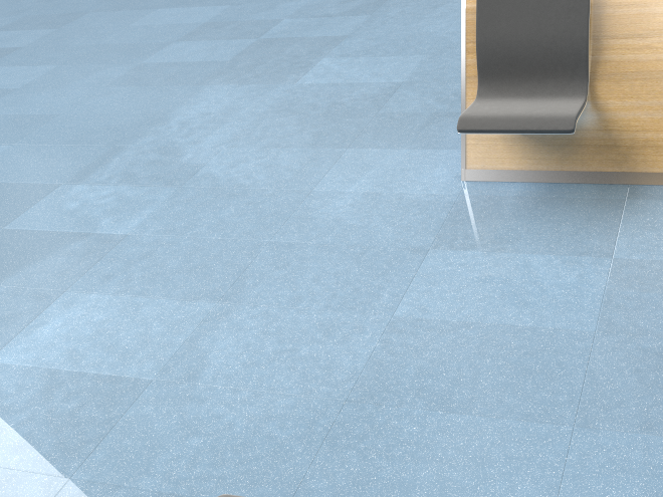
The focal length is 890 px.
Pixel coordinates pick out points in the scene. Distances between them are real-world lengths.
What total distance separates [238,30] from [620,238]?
4.44m

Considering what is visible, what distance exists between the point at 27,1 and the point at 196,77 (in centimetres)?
404

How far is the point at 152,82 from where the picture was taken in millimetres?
6289

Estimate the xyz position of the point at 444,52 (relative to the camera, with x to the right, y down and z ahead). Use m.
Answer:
(0.74, -1.29, 5.87)

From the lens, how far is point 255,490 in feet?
8.55

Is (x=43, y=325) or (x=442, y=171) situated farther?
(x=442, y=171)

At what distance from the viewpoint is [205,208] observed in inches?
172

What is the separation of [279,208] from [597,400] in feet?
6.53

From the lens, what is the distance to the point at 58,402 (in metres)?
3.17

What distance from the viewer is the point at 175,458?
2.80 metres

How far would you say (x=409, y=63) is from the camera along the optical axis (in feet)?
19.0

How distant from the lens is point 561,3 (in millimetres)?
3789

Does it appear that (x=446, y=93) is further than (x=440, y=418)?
Yes

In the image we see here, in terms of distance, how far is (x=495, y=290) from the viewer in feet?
10.9

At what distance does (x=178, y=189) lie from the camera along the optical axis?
462cm

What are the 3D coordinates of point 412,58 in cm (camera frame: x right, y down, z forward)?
(53, -124, 587)

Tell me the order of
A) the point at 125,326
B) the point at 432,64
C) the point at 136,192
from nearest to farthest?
the point at 125,326, the point at 136,192, the point at 432,64

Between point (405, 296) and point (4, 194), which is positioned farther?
point (4, 194)

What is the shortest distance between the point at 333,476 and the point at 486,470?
1.48 ft

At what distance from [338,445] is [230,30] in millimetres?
5102

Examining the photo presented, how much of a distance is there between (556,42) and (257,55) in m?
3.07

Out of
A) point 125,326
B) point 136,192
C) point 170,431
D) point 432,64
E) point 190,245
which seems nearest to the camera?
point 170,431

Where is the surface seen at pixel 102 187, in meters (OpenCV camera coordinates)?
(-1.20, -0.32, 4.80)
